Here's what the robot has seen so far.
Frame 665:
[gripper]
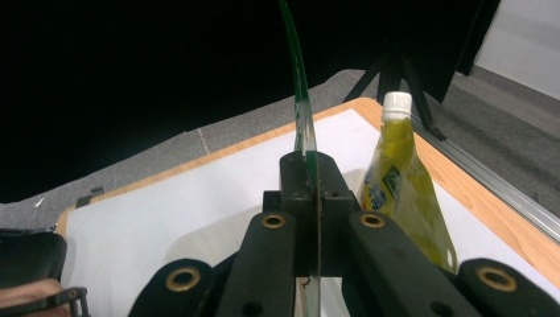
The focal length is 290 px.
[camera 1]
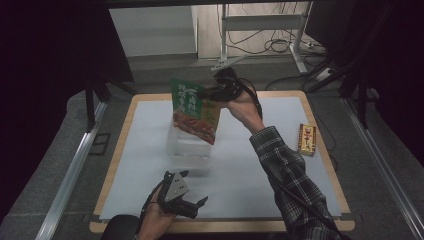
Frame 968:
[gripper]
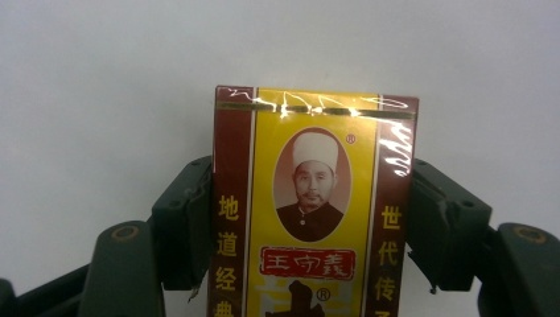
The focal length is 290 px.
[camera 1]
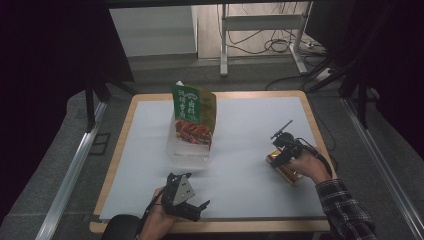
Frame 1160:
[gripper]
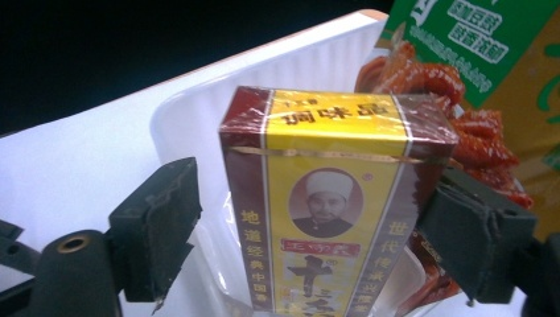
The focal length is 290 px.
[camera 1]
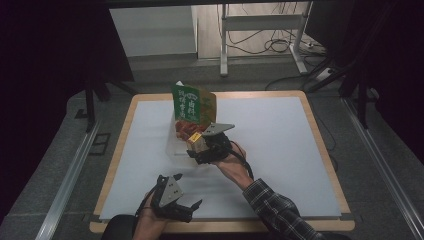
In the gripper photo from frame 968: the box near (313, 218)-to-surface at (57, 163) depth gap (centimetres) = 3.7
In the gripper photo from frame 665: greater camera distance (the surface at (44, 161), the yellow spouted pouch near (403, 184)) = surface at (44, 161)
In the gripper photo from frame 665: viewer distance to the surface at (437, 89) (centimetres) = 131.8
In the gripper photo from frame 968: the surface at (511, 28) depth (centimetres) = 10.8
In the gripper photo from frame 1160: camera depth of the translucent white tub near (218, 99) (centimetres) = 17.3
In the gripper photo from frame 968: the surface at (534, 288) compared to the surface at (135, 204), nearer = surface at (534, 288)
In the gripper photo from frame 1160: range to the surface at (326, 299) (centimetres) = 13.1
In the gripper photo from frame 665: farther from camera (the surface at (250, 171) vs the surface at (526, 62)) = surface at (526, 62)
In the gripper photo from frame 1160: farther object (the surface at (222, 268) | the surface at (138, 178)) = surface at (138, 178)
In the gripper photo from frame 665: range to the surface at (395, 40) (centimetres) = 132.3
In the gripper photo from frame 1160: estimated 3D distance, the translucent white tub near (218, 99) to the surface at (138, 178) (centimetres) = 12.1
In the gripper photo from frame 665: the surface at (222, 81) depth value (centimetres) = 119.8
